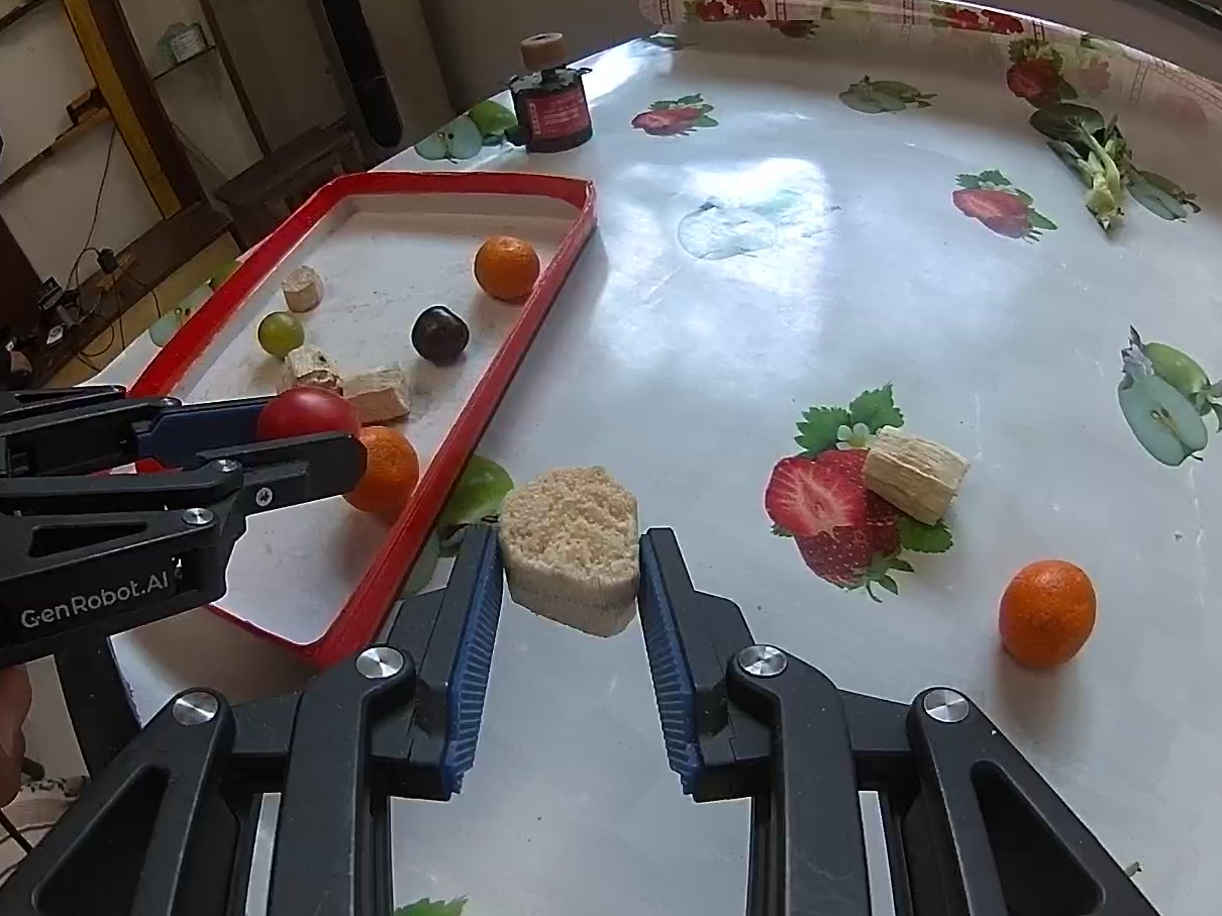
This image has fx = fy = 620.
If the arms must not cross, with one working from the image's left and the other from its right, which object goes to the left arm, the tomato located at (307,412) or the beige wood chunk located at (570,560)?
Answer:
The tomato.
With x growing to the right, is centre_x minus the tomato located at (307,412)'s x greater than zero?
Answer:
Yes.
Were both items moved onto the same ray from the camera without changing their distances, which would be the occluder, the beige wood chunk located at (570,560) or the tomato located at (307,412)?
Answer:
The beige wood chunk.
